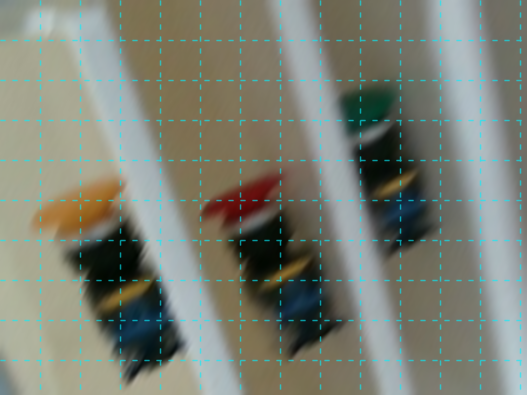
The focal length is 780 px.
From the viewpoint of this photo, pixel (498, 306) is 35.4 cm away.
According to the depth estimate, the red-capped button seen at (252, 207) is 36.3 cm from the camera.
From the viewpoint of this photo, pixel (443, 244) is 38.4 cm away.
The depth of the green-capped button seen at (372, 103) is 37.6 cm.
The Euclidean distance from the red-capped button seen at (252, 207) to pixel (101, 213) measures 6.9 cm.
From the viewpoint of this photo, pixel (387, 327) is 31.9 cm away.
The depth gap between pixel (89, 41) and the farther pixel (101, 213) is 8.7 cm.
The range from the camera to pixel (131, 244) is 33.0 cm.
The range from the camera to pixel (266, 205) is 36.6 cm.
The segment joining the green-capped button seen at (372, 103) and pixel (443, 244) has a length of 7.9 cm.
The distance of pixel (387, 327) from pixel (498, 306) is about 6.8 cm.
